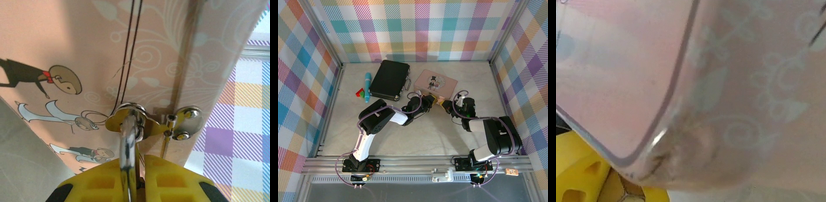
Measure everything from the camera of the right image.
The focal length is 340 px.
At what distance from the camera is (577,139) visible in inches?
4.92

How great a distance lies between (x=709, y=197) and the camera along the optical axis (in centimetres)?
21.7

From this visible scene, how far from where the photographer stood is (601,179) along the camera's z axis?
11.8 centimetres

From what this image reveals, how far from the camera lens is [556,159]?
0.386 ft
